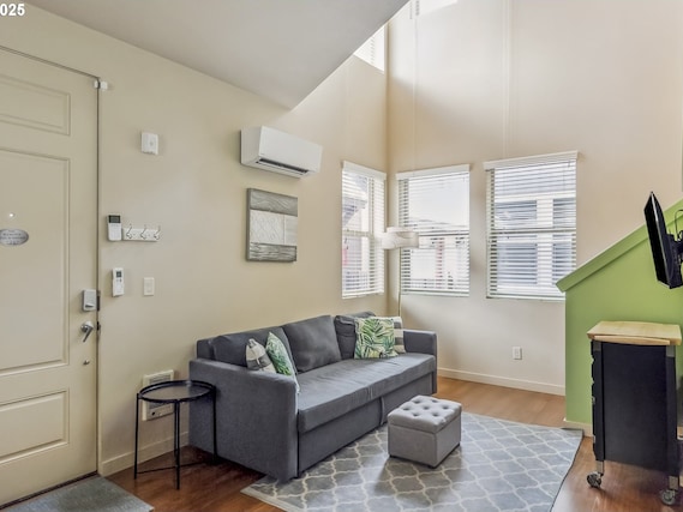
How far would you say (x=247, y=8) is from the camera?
3075 millimetres

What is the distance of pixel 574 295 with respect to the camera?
3.60 m

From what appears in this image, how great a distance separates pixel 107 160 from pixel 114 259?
640mm

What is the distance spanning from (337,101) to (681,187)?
341 cm

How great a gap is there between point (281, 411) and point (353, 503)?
2.13ft

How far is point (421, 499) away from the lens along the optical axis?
2.57 meters

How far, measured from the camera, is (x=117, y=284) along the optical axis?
2978 mm

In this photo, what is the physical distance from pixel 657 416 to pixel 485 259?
2552mm

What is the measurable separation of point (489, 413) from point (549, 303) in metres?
1.37

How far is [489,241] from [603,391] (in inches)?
95.4

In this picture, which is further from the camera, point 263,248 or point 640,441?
point 263,248

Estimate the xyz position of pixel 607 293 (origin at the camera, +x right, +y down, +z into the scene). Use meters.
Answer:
(2.07, 0.29, 3.47)

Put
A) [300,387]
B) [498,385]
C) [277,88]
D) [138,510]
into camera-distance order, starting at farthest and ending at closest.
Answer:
[498,385] → [277,88] → [300,387] → [138,510]

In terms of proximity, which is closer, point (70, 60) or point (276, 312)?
point (70, 60)

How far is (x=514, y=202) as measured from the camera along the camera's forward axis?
4855mm

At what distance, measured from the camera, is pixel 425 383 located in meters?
4.25

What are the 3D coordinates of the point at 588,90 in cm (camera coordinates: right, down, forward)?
(245, -164, 443)

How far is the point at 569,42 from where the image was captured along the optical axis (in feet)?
14.9

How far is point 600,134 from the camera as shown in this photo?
4.36m

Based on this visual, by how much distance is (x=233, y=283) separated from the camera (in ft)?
12.4

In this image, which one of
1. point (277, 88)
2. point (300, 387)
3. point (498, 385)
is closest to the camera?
point (300, 387)

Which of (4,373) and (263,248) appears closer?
(4,373)

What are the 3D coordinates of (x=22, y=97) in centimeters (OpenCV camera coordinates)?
(-180, -89, 262)
